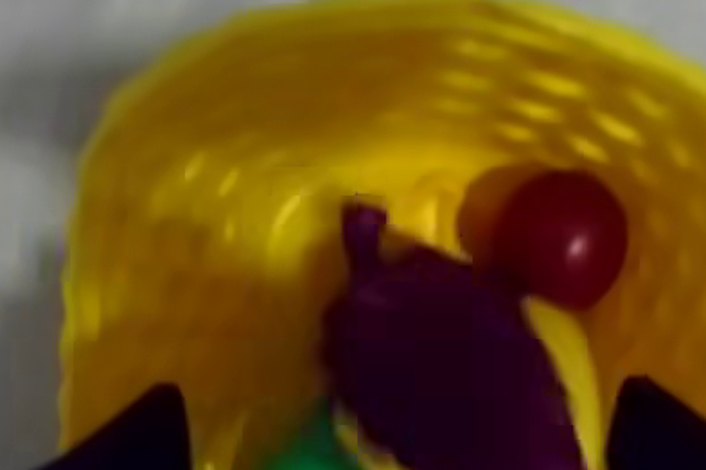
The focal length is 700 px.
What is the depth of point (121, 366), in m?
0.18
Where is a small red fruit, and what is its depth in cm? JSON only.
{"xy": [563, 235], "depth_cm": 23.4}
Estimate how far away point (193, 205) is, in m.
0.21
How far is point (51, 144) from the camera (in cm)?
27.9
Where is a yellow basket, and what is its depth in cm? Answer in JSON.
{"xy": [234, 149], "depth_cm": 21.6}
